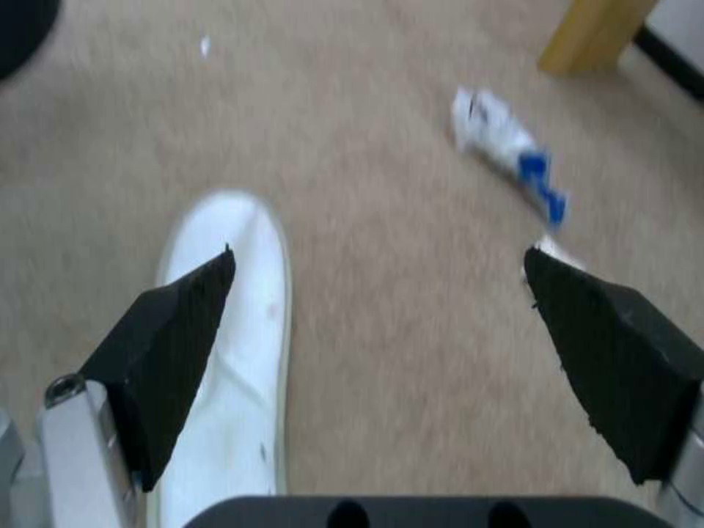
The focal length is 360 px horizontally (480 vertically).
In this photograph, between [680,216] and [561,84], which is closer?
[680,216]

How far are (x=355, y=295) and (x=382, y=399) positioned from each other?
82 millimetres

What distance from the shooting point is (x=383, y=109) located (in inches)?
20.62

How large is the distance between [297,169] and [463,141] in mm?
260

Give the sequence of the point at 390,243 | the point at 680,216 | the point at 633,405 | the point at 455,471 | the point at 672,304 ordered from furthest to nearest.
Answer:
the point at 680,216
the point at 672,304
the point at 390,243
the point at 455,471
the point at 633,405

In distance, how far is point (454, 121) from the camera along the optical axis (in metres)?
0.53

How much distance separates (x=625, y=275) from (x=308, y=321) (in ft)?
1.50

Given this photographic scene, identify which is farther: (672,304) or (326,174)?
(672,304)

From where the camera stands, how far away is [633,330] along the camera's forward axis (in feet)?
0.27

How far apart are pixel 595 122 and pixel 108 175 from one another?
2.717 ft

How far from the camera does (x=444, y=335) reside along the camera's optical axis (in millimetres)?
363

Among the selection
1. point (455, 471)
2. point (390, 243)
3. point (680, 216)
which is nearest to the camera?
point (455, 471)

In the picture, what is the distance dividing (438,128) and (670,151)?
57.8 cm

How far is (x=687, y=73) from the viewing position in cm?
105.5

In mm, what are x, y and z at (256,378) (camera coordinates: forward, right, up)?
(266, -74, -66)

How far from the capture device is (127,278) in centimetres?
29.9

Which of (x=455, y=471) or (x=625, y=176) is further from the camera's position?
(x=625, y=176)

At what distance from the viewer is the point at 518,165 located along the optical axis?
0.52 m

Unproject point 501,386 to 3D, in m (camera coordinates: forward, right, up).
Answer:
(0.353, 0.147, -0.093)

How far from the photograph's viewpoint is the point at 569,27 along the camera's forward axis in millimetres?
749

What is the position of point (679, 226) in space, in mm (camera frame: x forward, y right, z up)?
(604, 554, 45)

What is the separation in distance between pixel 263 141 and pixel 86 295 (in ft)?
0.72

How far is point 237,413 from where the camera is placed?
253 mm
